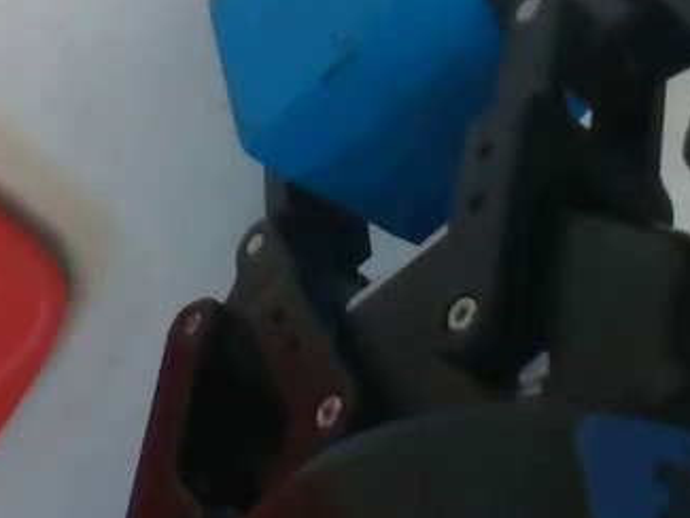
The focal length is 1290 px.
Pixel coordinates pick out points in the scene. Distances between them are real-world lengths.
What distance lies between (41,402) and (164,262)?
6.7 cm

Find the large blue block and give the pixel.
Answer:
(366, 96)

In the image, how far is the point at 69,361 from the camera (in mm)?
374

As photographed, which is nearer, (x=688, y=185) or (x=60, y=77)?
(x=60, y=77)

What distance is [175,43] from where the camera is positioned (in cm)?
30.6

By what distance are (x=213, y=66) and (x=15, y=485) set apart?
0.17 metres

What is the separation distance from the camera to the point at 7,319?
34.3cm

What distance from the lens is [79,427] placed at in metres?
0.40

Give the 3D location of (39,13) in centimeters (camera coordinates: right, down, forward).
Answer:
(-7.1, -5.7, 29.4)

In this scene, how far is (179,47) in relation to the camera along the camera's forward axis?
0.31 meters

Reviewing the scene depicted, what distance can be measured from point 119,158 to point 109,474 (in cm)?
12.9

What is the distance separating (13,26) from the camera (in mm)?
295

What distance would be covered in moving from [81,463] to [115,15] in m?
0.17

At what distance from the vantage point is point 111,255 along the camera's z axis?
349 millimetres

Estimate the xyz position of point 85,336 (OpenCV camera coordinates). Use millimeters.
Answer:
(-75, 23, 369)

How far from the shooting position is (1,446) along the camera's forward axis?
0.40m

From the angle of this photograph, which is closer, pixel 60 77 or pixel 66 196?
pixel 60 77
